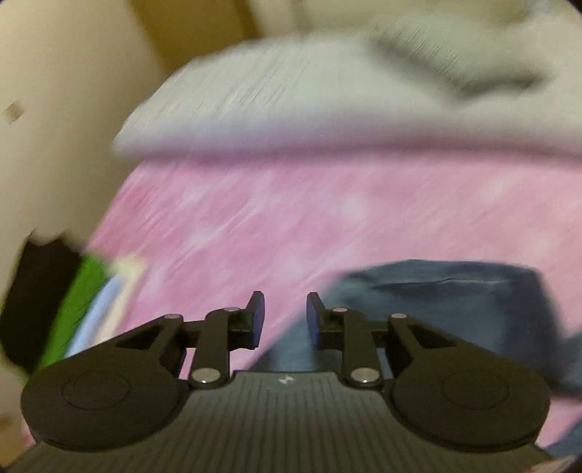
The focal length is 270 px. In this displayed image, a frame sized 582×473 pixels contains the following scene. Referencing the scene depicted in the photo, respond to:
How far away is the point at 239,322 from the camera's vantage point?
0.102 metres

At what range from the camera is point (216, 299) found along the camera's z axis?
16.19 inches

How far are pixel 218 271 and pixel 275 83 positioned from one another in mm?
401

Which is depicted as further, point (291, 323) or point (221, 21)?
point (221, 21)

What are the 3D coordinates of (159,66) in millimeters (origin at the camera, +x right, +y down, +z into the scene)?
(-863, -1180, 1384)

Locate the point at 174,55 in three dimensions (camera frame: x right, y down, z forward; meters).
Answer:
(-0.770, -1.263, 1.391)

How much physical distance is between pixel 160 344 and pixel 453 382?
0.084 meters

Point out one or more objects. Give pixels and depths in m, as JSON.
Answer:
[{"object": "blanket", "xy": [291, 218], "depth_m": 0.455}, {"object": "jeans", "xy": [455, 302], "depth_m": 0.301}, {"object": "pale ribbed quilt", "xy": [327, 102], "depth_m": 0.439}]

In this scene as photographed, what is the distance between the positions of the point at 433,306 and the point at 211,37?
182.7 cm

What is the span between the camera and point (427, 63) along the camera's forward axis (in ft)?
1.353

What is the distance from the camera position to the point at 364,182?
45.4 cm

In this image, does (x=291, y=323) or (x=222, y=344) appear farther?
(x=291, y=323)

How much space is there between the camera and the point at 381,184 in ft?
1.451

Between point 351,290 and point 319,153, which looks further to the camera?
point 319,153

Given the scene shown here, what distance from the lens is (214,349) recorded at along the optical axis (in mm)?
76

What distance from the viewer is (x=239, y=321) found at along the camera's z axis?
0.104 metres

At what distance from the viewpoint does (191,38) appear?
1.299 metres

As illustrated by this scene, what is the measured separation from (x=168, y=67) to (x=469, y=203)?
6.394ft
